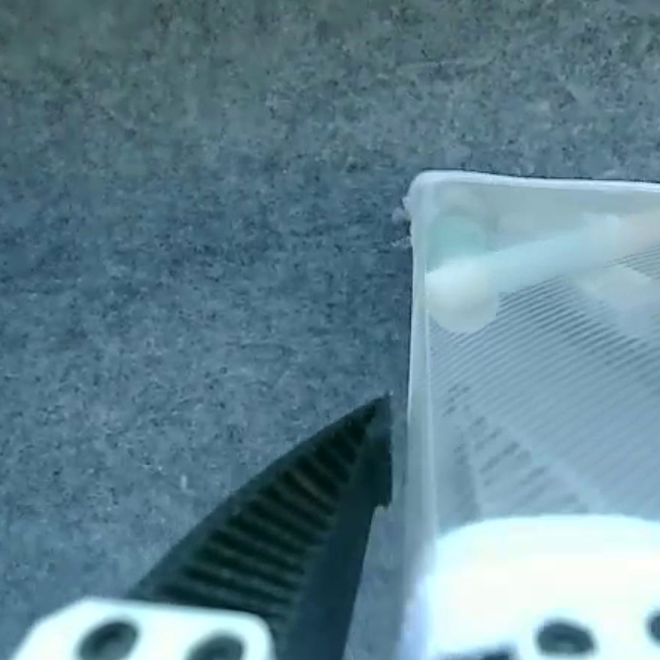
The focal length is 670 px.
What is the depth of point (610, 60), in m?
0.277
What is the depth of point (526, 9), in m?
0.279
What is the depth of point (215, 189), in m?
0.277
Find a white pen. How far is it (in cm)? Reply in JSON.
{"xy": [534, 262], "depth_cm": 26.3}
